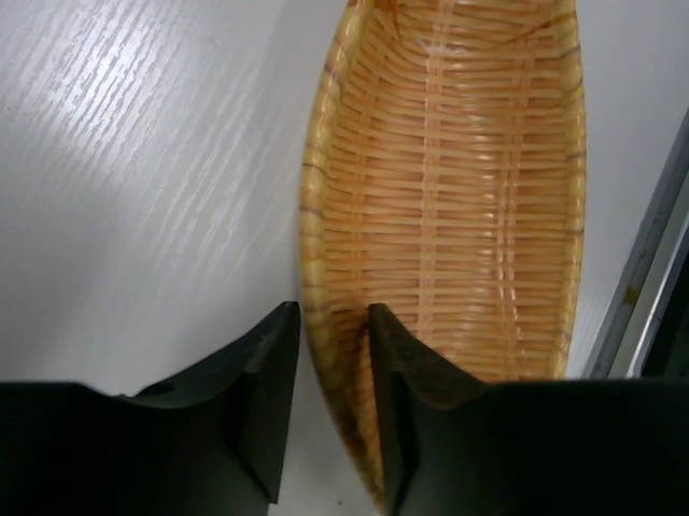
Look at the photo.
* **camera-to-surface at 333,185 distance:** 13 cm
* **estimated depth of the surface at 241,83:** 14 cm
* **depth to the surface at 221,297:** 14 cm
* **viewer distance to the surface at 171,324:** 14 cm
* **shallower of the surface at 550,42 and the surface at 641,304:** The surface at 550,42
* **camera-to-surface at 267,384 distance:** 8 cm
